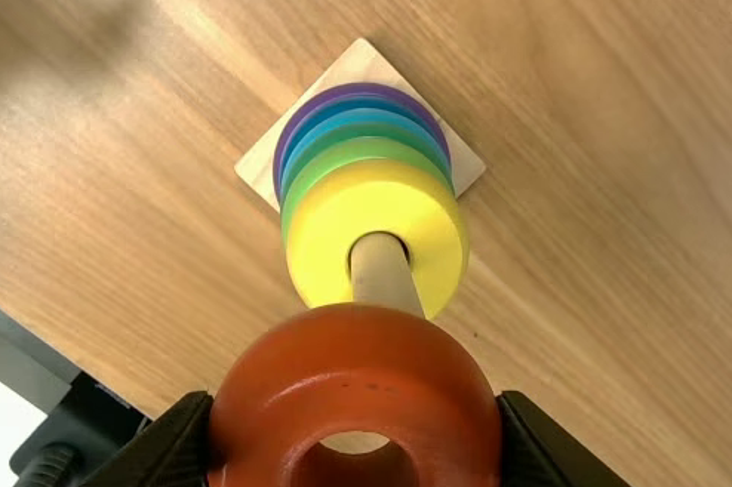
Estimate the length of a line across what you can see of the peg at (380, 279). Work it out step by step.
Actual span ≈ 1.4 cm
Opposite edges: (353, 287), (411, 271)
Apparent span = √((411 - 353)² + (287 - 271)²) = 60 px
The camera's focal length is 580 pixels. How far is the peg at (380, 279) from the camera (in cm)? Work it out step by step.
Distance from the camera = focal length × actual span / apparent span = 580 × 1.4 / 60 = 13.5 cm
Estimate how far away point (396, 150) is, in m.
0.170
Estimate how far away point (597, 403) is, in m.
0.327
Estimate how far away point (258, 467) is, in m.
0.082
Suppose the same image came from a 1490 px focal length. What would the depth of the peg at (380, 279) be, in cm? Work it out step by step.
Distance from the camera = focal length × actual span / apparent span = 1490 × 1.4 / 60 = 34.8 cm
